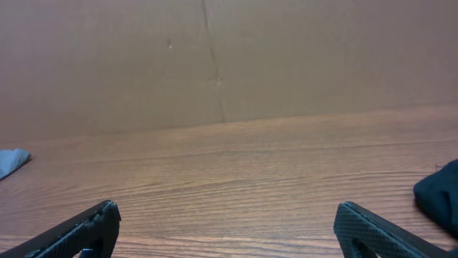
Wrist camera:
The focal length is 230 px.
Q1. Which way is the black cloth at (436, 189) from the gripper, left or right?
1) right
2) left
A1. 1

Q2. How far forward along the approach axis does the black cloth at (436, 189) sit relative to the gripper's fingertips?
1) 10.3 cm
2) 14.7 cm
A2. 2

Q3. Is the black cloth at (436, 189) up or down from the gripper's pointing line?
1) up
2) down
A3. 2

